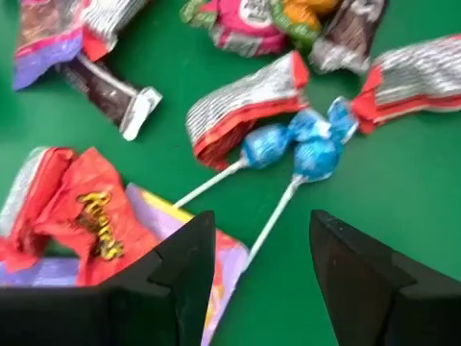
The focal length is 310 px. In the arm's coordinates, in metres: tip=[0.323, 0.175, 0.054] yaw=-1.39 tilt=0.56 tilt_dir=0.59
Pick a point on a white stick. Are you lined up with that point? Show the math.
White stick: pixel (239, 164)
Where the gripper would land: (277, 223)
Error right in the picture ≈ -0.018 m
Error up in the picture ≈ 0.030 m
Picture right, in the arm's axes = (cos(yaw), sin(yaw)) = (cos(-1.39), sin(-1.39)) = (0.180, -0.984)
Picture up, in the arm's axes = (-sin(yaw), cos(yaw)) = (0.984, 0.180)
Move = error right * picture right + error up * picture up = -0.018 * (0.180, -0.984) + 0.030 * (0.984, 0.180) = (0.026, 0.023) m
Goal = tip + move = (0.323, 0.175) + (0.026, 0.023) = (0.349, 0.198) m
Length of the move = sqrt(0.026^2 + 0.023^2) = 0.035 m
Lined up (within 0.02 m)? 0.035 >= 0.02, so no
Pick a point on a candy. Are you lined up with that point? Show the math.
Candy: pixel (342, 47)
Where the gripper would land: (277, 223)
Error right in the picture ≈ 0.035 m
Error up in the picture ≈ 0.085 m
Picture right, in the arm's axes = (cos(yaw), sin(yaw)) = (cos(-1.39), sin(-1.39)) = (0.180, -0.984)
Picture up, in the arm's axes = (-sin(yaw), cos(yaw)) = (0.984, 0.180)
Move = error right * picture right + error up * picture up = 0.035 * (0.180, -0.984) + 0.085 * (0.984, 0.180) = (0.090, -0.019) m
Goal = tip + move = (0.323, 0.175) + (0.090, -0.019) = (0.413, 0.156) m
Length of the move = sqrt(0.090^2 + (-0.019)^2) = 0.092 m
Lined up (within 0.02 m)? 0.092 >= 0.02, so no
